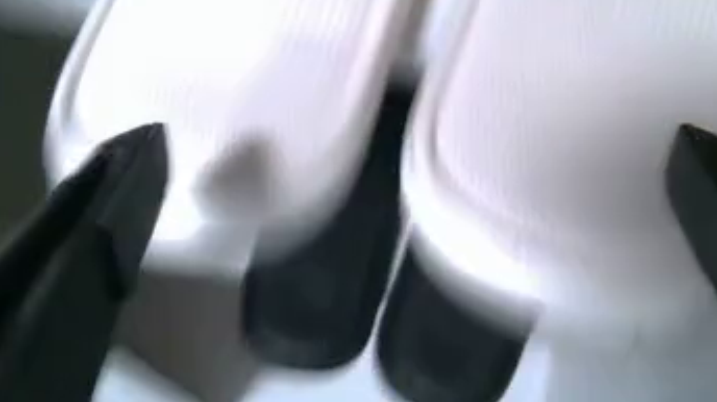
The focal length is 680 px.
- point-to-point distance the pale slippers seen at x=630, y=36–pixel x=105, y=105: 130 mm
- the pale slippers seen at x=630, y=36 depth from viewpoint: 169 mm
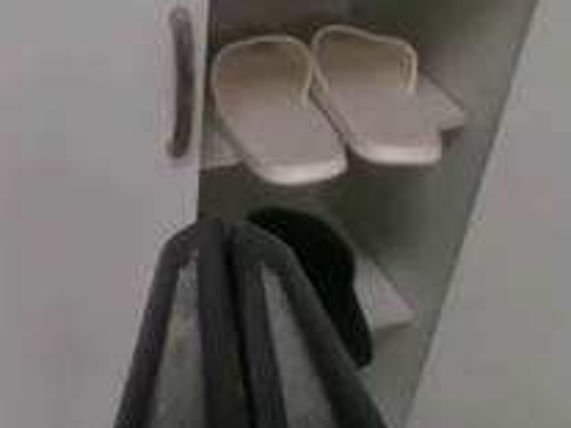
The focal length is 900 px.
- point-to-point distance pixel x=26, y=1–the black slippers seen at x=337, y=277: 518 mm
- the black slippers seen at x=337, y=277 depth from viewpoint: 947 mm
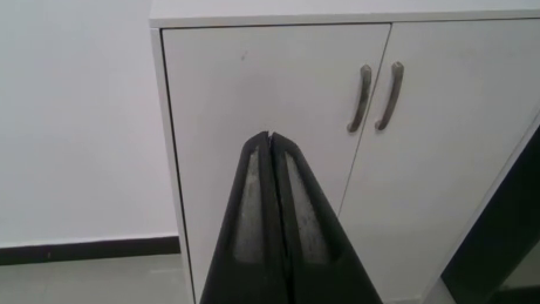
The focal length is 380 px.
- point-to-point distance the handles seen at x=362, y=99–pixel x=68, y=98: 618 mm
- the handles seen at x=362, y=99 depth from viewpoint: 535 mm
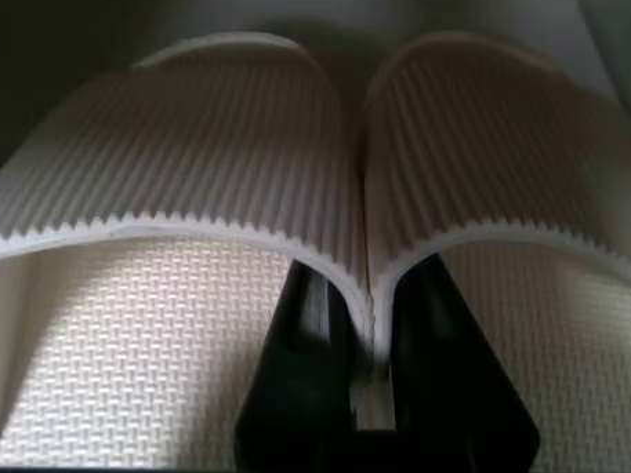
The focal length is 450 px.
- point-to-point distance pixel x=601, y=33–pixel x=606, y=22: 5 mm
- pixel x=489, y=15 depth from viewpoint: 276 mm
